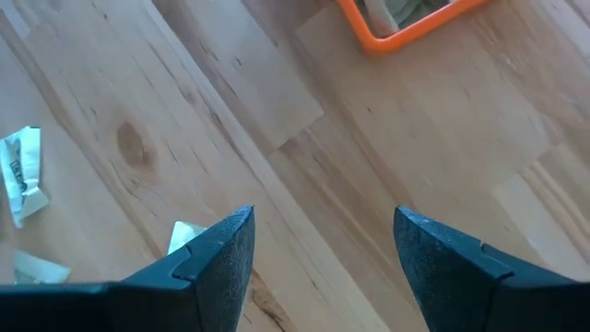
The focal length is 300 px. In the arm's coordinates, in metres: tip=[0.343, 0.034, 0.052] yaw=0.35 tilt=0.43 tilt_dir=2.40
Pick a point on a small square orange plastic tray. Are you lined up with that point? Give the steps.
Small square orange plastic tray: at (375, 45)
Where the gripper would land: (341, 202)
Offset right in the picture ~ 0.017 m
Offset up in the picture ~ 0.065 m
Picture right, in the arm's axes = (cos(yaw), sin(yaw)) = (cos(0.35), sin(0.35)) = (0.939, 0.343)
Picture up, in the arm's axes = (-sin(yaw), cos(yaw)) = (-0.343, 0.939)
Move = offset right * picture right + offset up * picture up = 0.017 * (0.939, 0.343) + 0.065 * (-0.343, 0.939) = (-0.006, 0.067) m
Target = tip + move = (0.343, 0.034) + (-0.006, 0.067) = (0.337, 0.101) m
Length of the move = sqrt((-0.006)**2 + 0.067**2) = 0.067 m
Lined up (within 0.02 m)? 0.067 >= 0.02, so no
